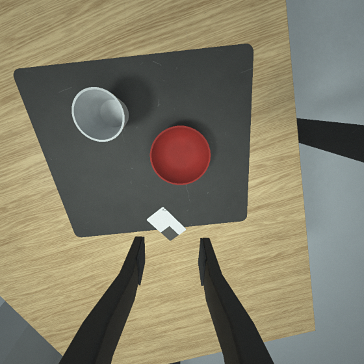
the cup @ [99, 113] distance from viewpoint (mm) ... 347
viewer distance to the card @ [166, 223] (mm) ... 454
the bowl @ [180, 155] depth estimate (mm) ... 387
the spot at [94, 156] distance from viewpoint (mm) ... 386
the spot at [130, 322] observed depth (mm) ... 594
